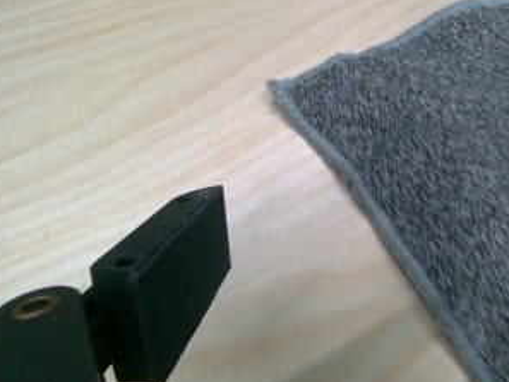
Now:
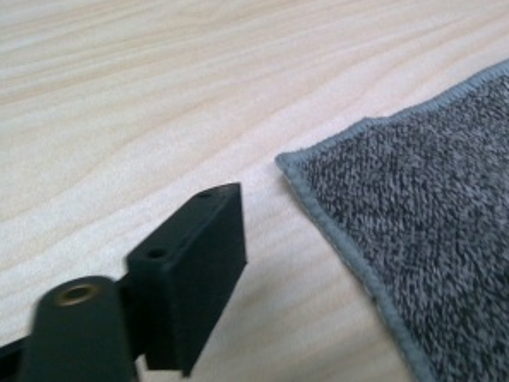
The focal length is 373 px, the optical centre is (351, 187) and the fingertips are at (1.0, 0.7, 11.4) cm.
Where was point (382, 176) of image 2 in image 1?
[353, 93]
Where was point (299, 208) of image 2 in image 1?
[288, 122]
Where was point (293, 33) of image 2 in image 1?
out of view
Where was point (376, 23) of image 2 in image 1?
out of view
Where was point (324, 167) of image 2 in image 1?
[306, 90]
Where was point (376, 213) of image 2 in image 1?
[350, 123]
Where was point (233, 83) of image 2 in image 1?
[228, 31]
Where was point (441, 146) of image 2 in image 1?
[400, 71]
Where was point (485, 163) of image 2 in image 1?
[437, 83]
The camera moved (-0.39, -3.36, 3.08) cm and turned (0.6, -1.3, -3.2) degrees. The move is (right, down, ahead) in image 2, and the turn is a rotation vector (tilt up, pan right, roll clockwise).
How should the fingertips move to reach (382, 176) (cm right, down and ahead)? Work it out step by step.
Match in image 1: (353, 93)
Lens distortion: small
Without the rotation = (353, 93) rotated by (-0.6, 1.3, 3.2) degrees = (367, 98)
Shift in y = 98 - 176 = -78 px
Pixels from centre = 98 - 187 = -89 px
Depth = (focal length * move down - pixels from centre * move ahead) / shift = (373 * (-3.36) - (-89) * 3.08) / (-78) = (-1253.28 - (-274.12)) / (-78) = -979.16 / (-78) = 12.6 cm
Right of the camera = (x - centre x) * depth / focal length = (382 - 351) * 12.6 / 373 = 1.0 cm
Down from the camera = (y - centre y) * depth / focal length = (176 - 187) * 12.6 / 373 = -0.4 cm
From the fingertips = (right, down, depth) - fingertips = (1.0, -0.4, 12.6) - (1.0, 0.7, 11.4) = (0.0, -1.1, 1.2) cm
Between the fingers? maybe
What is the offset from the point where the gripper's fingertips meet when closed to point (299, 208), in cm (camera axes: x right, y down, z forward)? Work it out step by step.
Match in image 1: (288, 122)
Lens distortion: small
Without the rotation = (288, 122) rotated by (-0.6, 1.3, 3.2) degrees = (300, 123)
Shift in y = 123 - 208 = -85 px
Pixels from centre = 123 - 187 = -64 px
Depth = (focal length * move down - pixels from centre * move ahead) / shift = (373 * (-3.36) - (-64) * 3.08) / (-85) = (-1253.28 - (-197.12)) / (-85) = -1056.16 / (-85) = 12.4 cm
Right of the camera = (x - centre x) * depth / focal length = (299 - 351) * 12.4 / 373 = -1.7 cm
Down from the camera = (y - centre y) * depth / focal length = (208 - 187) * 12.4 / 373 = 0.7 cm
From the fingertips = (right, down, depth) - fingertips = (-1.7, 0.7, 12.4) - (1.0, 0.7, 11.4) = (-2.7, 0.0, 1.0) cm
Between the fingers? maybe
